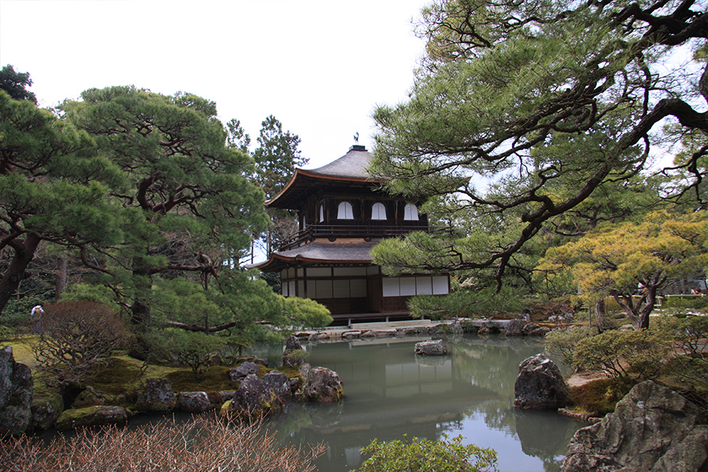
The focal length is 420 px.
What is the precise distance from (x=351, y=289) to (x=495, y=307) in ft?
34.0

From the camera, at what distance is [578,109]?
3809 mm

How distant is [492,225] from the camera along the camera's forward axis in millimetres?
5402

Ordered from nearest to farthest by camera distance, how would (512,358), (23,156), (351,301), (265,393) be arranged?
1. (23,156)
2. (265,393)
3. (512,358)
4. (351,301)

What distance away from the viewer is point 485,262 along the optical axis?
4.89m

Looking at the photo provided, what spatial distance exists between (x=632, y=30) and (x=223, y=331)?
7.91 meters

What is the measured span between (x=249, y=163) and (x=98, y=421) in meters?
4.96

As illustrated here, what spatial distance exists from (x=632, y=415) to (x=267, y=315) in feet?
18.7

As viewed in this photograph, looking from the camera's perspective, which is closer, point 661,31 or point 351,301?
point 661,31

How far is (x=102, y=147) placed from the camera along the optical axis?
22.9 ft

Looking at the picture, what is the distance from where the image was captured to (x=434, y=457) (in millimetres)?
2908

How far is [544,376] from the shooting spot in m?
6.22

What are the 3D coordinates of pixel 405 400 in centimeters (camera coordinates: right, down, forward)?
(85, 270, 695)

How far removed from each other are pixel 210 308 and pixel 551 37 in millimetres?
5954

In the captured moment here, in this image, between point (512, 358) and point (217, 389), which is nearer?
point (217, 389)

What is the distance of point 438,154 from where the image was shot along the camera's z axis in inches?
153

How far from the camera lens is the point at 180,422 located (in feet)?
19.4

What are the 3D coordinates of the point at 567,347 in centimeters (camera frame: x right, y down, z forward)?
(408, 212, 809)

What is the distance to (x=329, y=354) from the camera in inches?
448

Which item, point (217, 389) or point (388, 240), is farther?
point (217, 389)

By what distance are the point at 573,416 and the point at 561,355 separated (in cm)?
425

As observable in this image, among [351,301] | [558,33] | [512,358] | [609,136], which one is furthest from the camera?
[351,301]

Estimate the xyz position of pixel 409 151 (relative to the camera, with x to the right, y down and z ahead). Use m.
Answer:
(0.51, -0.77, 3.88)
